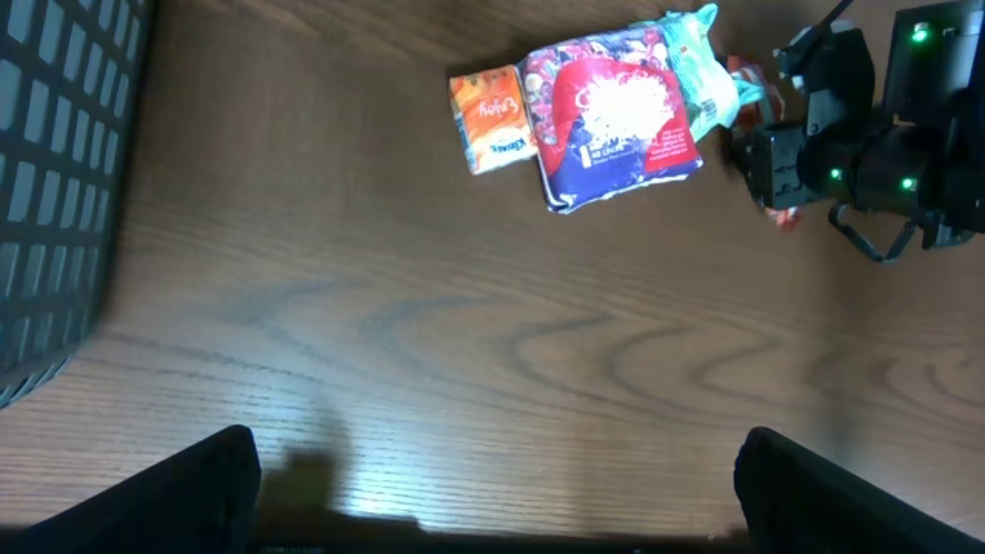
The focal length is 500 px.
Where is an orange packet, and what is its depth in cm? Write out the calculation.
Position in the image: (487, 97)
Opposite edges: (480, 72), (503, 165)
Size in the image = sqrt((503 - 480)^2 + (165 - 72)^2) = 96 px
Real size: about 7.3 cm
Distance = focal length * real size / size in the image = 500 * 7.3 / 96 = 38.0 cm
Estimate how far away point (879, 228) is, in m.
0.538
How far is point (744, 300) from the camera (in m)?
0.492
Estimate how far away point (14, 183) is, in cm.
22.1
